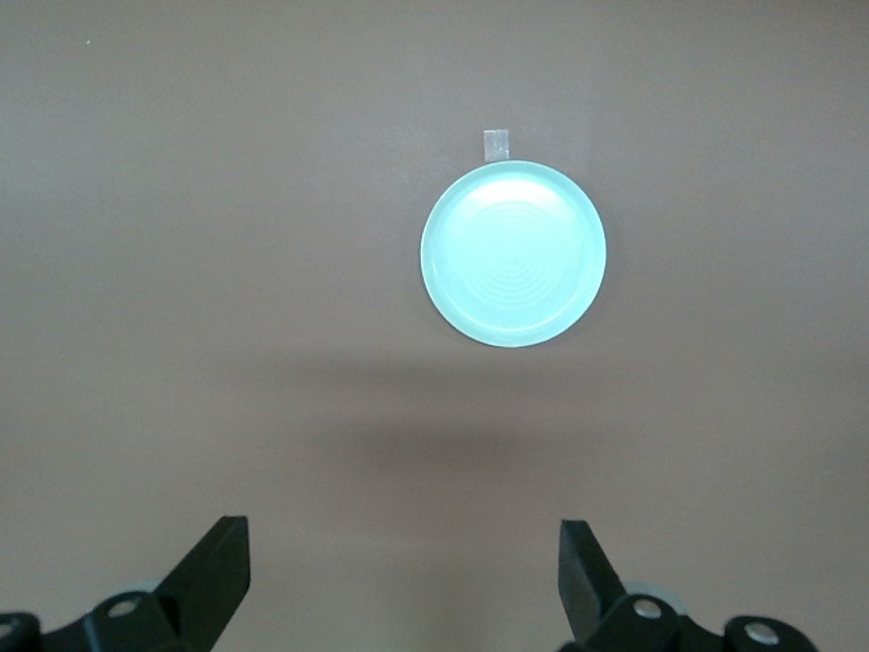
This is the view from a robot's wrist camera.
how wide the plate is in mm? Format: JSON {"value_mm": 183}
